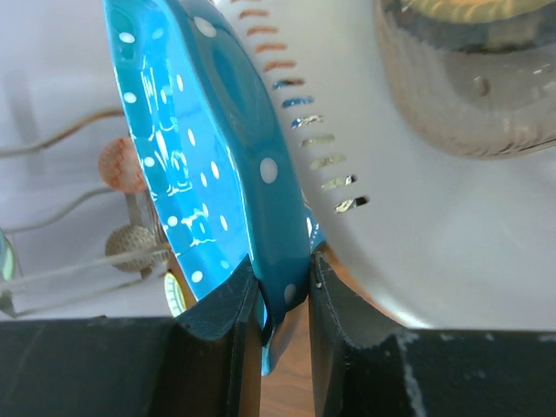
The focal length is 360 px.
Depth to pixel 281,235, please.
0.112 meters from the camera.
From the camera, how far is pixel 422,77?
Around 0.200 meters.
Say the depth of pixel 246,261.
Around 0.122 meters.
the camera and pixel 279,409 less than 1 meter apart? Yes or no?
Yes.
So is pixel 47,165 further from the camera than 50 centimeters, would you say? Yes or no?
Yes.
